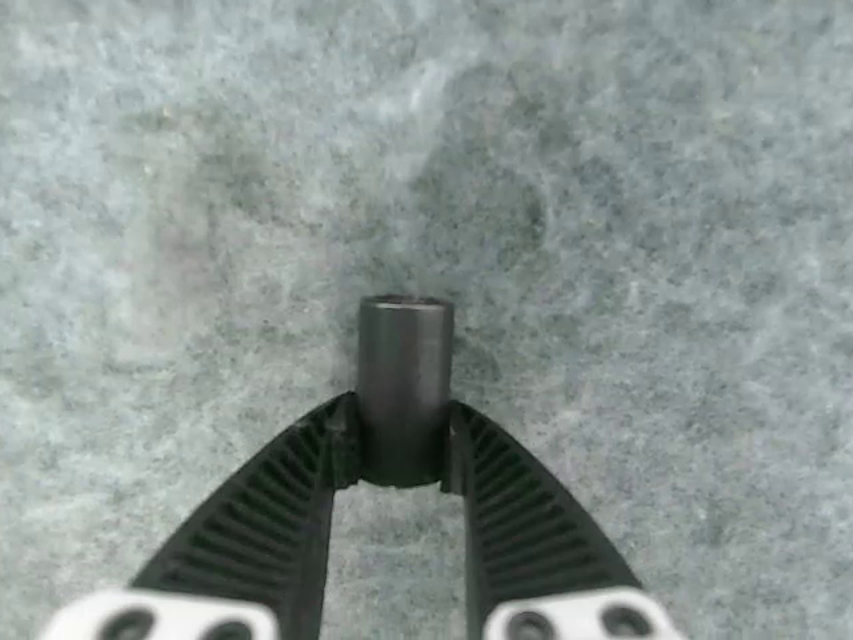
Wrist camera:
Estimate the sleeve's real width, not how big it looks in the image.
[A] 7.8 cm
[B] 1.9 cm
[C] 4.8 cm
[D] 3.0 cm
B
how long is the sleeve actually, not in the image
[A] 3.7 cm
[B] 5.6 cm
A
